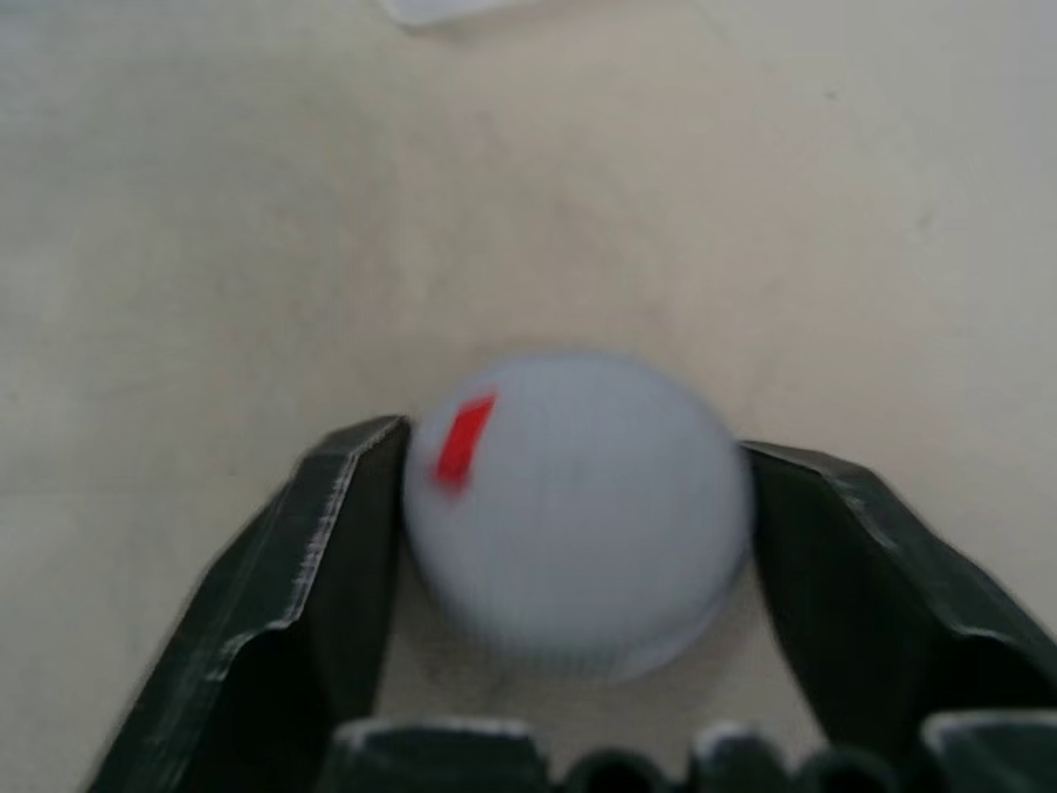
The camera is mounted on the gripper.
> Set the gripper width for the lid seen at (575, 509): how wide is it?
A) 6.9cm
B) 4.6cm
B
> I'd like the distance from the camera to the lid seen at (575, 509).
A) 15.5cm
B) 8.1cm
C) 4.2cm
B
